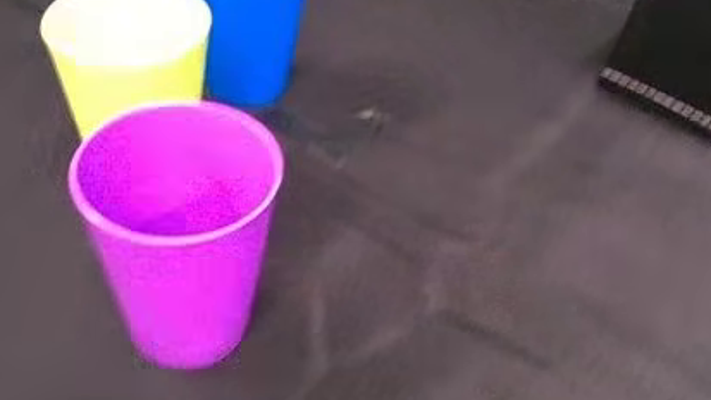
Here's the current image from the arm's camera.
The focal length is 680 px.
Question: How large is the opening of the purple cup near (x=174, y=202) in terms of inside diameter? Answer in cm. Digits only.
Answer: 6.0

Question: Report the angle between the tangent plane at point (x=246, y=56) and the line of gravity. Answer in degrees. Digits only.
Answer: 6

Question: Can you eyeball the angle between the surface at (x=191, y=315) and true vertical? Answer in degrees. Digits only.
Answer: 6

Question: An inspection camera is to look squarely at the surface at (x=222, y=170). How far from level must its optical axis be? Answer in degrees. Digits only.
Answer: 3

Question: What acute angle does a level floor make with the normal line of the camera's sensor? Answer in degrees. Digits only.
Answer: 44

